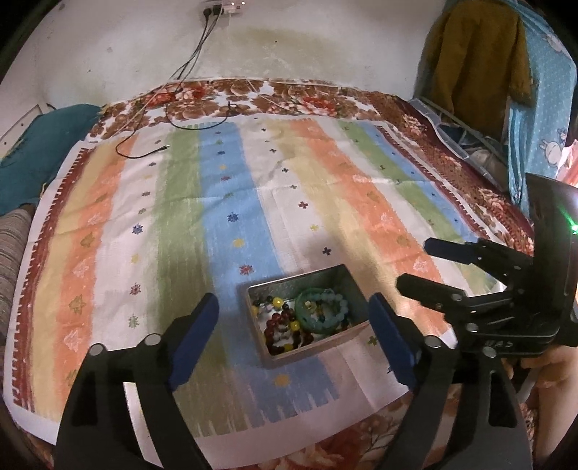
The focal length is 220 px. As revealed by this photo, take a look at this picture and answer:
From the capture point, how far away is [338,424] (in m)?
0.20

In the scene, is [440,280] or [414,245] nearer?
[440,280]

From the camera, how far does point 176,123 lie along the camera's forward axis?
0.61 meters

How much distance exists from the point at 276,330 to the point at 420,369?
0.25 metres

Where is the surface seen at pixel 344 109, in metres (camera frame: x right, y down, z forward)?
(0.228, -0.577, 0.853)

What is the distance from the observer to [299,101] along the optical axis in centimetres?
81.1

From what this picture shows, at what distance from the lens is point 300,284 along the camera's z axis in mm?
306

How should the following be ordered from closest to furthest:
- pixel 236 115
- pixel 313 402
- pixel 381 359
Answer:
pixel 313 402 < pixel 381 359 < pixel 236 115

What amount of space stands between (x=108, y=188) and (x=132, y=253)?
0.795 feet

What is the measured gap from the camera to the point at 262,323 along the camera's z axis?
0.28 meters

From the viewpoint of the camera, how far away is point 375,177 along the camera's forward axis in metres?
0.58

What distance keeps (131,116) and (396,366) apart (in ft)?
3.26

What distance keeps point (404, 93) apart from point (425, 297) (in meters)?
1.45

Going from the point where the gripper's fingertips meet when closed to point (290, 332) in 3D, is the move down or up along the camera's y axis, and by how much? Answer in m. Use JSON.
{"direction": "down", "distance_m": 0.093}

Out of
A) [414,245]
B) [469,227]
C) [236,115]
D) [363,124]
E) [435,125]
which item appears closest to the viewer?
[414,245]

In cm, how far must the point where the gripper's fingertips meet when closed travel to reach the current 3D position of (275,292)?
17.0

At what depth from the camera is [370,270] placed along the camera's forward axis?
37.6 centimetres

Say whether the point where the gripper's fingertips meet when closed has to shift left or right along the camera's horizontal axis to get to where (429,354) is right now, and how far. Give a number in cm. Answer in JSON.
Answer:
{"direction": "right", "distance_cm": 4.9}

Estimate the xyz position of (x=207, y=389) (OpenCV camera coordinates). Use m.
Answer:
(-0.105, 0.186, 0.213)

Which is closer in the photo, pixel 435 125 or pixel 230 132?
pixel 230 132

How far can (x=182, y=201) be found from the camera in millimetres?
406

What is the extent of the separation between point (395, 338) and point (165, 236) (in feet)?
1.26

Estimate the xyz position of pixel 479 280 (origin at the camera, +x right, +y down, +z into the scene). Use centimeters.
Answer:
(46.7, 10.5, 40.2)

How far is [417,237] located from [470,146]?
90.1 centimetres

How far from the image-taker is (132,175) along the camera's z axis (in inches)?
16.93

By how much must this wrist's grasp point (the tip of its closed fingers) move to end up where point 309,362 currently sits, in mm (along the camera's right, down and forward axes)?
(22, 129, 132)

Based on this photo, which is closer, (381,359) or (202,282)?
(381,359)
